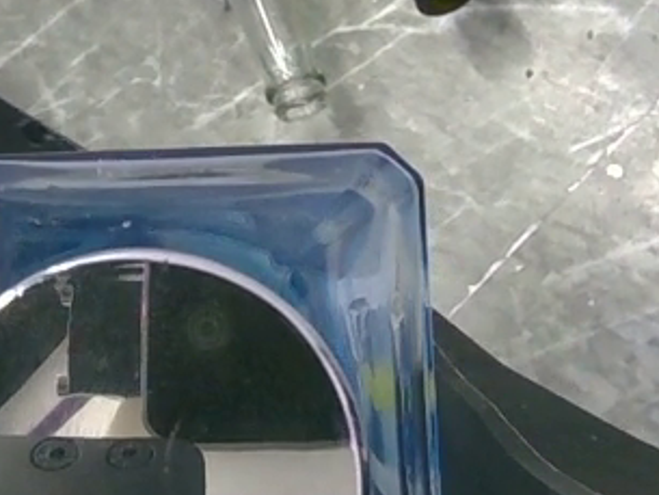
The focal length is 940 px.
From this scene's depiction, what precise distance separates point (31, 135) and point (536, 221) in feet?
0.829

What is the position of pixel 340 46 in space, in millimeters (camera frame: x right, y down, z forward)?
(5, -114, 526)

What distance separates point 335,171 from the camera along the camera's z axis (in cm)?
11.3

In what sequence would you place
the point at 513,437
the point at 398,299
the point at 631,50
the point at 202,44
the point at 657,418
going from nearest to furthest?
the point at 513,437 → the point at 398,299 → the point at 657,418 → the point at 631,50 → the point at 202,44

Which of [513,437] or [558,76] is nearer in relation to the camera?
[513,437]

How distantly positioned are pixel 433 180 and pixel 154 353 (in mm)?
397

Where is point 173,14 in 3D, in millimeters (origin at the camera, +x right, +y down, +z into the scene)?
(-102, -151, 593)

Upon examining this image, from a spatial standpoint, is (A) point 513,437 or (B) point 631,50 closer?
(A) point 513,437

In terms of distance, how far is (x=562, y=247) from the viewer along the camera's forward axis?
0.449 meters

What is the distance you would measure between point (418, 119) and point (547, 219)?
87mm

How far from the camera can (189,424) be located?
96 millimetres

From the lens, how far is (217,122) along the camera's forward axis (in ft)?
1.835

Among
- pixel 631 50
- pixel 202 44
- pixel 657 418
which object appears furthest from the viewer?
pixel 202 44

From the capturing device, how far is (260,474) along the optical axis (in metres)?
0.096

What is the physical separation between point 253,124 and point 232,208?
1.443ft

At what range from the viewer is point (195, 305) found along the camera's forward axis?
0.099 metres

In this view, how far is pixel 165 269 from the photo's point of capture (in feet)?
0.327

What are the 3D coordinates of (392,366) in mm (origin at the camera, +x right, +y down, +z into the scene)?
(7, 13, 110)

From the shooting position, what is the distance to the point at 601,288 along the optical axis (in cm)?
43.7

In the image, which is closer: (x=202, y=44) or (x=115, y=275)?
(x=115, y=275)

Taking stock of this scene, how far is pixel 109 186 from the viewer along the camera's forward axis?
0.112 meters

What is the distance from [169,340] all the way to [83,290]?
0.011 meters

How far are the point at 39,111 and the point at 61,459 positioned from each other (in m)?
0.584
